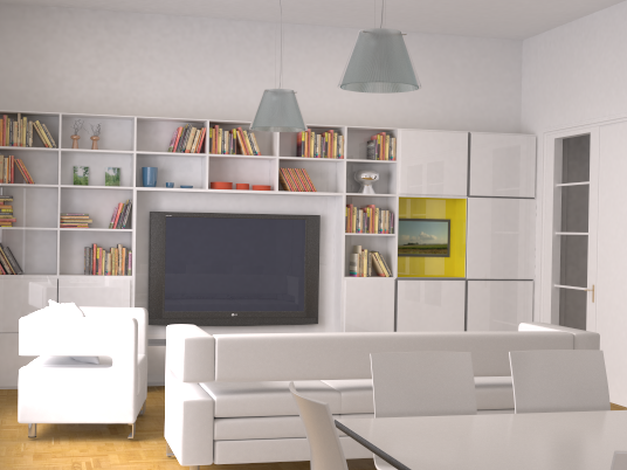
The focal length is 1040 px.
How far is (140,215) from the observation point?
9.83 meters

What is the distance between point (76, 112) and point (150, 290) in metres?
1.80

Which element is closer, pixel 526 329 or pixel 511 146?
pixel 526 329

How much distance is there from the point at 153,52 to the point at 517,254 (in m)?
4.12

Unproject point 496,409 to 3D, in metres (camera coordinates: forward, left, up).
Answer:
(6.33, -1.12, -1.07)

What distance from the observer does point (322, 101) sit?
10352 millimetres

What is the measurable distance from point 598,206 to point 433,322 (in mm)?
2003

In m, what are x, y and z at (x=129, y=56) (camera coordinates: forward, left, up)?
(9.87, 1.75, 1.69)

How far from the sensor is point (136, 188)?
31.3ft

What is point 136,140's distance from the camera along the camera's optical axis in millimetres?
9527

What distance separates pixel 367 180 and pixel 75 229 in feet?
9.26

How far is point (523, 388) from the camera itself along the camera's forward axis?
15.3 ft

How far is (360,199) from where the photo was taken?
1037 centimetres

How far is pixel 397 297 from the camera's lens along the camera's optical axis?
33.4ft

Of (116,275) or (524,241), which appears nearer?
(116,275)

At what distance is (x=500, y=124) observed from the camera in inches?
427

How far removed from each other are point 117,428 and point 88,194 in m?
2.89

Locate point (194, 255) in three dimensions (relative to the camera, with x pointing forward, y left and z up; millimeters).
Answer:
(9872, 1128, -195)

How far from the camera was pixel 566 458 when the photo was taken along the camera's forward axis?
3.40 m

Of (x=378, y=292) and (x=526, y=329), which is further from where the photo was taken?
(x=378, y=292)

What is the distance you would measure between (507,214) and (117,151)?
12.8 ft

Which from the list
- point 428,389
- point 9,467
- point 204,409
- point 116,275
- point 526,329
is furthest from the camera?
point 116,275

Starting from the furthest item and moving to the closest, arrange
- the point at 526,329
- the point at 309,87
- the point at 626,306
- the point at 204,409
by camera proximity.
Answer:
the point at 309,87
the point at 626,306
the point at 526,329
the point at 204,409
